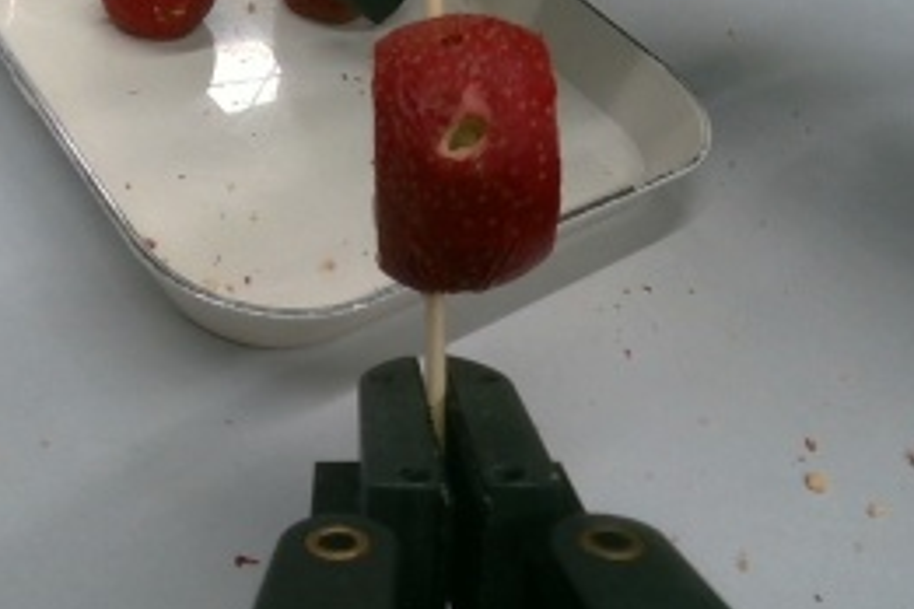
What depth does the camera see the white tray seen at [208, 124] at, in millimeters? Depth: 173 mm.
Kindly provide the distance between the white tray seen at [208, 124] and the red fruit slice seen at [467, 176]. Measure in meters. About 0.114 m.
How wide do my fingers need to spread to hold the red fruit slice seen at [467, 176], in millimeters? I'd say 19 mm.
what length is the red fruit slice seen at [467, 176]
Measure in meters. I'd say 0.028 m.
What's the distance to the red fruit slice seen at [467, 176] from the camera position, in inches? I'd estimate 3.0 in.
